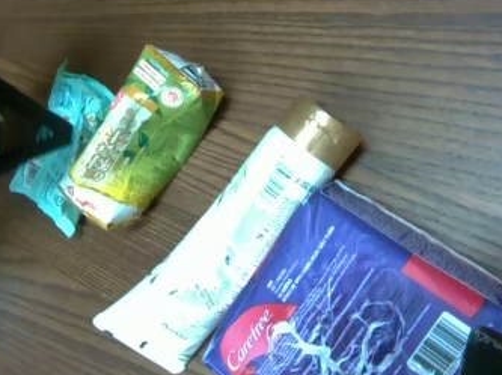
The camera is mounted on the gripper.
Query: Which way, right or left, should the barcode near (x=434, y=359) be pushed, as seen from the camera, to bring it to the middle of the picture?
Result: left
Query: A tight bounding box around the white tube near (x=160, y=320) must grow to also include the purple packet near (x=355, y=314). Which side edge has to be pushed outward, the right or left one?
Result: right
Query: Would pushing the white tube near (x=160, y=320) to the left, as seen from the camera, move it toward the barcode near (x=434, y=359)?
Result: no
Query: Going straight to the green packet near (x=80, y=100) from the purple packet near (x=355, y=314), does the wrist move toward the image's left or right side?
Result: left
Query: Would a student be correct in claiming the camera is closer to the green packet near (x=80, y=100) than to the purple packet near (x=355, y=314)?
Result: no
Query: In a camera coordinate system whose z axis points into the scene, would the green packet near (x=80, y=100) sit at a lower z than the purple packet near (x=355, y=314)?
Result: no
